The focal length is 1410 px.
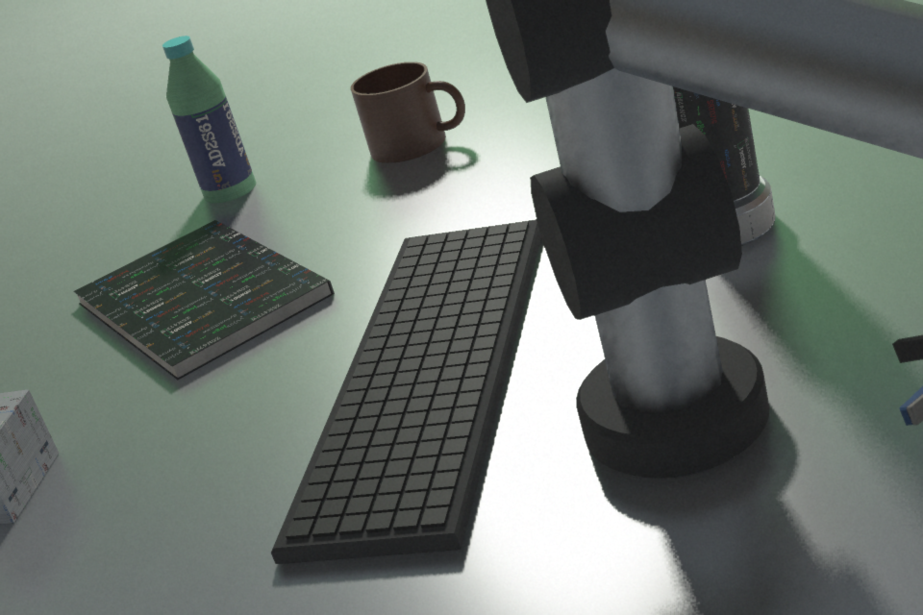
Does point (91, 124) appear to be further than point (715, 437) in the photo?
Yes

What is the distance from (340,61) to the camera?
183.8 centimetres

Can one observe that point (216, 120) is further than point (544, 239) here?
Yes

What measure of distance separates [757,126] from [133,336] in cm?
61.6

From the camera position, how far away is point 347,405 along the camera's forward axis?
1069mm

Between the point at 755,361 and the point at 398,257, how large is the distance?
1.364ft

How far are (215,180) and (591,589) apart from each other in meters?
0.802

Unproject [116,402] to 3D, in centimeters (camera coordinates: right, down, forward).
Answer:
(-29.2, 8.0, 119.6)

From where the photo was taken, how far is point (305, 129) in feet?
5.422

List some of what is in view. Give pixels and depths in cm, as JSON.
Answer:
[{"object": "mug", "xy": [403, 111], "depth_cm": 146.8}, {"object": "bottle", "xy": [206, 125], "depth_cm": 147.8}]

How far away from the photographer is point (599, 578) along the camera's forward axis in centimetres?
85.6

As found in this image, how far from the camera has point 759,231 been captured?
1.157m

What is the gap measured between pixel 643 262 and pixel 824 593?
0.219 meters

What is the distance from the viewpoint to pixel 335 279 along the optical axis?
4.247ft

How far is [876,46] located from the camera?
699mm

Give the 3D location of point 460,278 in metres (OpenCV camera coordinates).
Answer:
(-0.001, -0.025, 1.198)

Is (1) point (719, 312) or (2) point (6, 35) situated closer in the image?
(1) point (719, 312)

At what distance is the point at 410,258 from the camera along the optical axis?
1255mm
